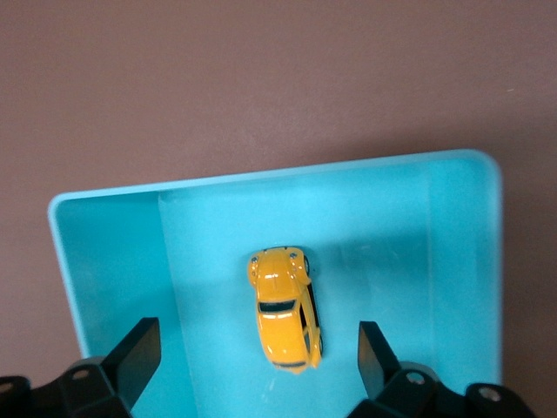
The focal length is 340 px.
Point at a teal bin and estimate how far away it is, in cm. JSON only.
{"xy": [112, 261], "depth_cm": 23.9}
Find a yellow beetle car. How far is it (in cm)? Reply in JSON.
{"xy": [285, 306], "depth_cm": 25.4}
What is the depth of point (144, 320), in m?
0.146
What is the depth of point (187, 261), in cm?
30.0
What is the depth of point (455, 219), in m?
0.201
